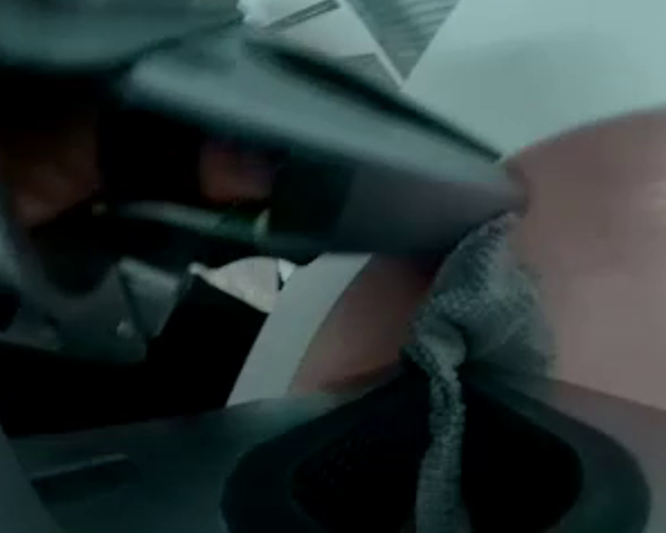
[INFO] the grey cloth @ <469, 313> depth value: 9.9 cm
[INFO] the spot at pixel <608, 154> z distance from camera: 7.2 cm
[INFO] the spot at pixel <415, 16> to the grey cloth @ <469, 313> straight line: 55.4 cm
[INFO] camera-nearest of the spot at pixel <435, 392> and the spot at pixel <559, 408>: the spot at pixel <559, 408>
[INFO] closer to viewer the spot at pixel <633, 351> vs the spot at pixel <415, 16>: the spot at pixel <633, 351>
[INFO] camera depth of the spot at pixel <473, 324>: 10.1 cm
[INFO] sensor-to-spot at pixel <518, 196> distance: 8.5 cm
